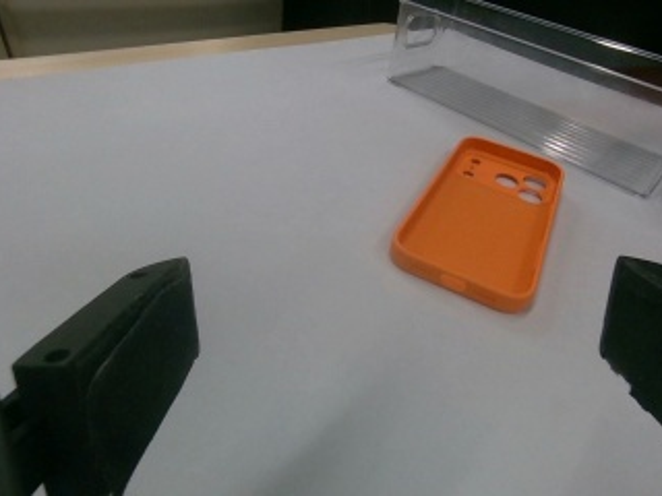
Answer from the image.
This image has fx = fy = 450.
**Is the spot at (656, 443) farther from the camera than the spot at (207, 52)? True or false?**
False

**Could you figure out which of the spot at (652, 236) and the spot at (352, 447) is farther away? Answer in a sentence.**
The spot at (652, 236), it's more distant.

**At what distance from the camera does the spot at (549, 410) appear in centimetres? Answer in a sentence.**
It's about 17.3 cm away.

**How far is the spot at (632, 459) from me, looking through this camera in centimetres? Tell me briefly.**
About 16.0 cm from the camera.

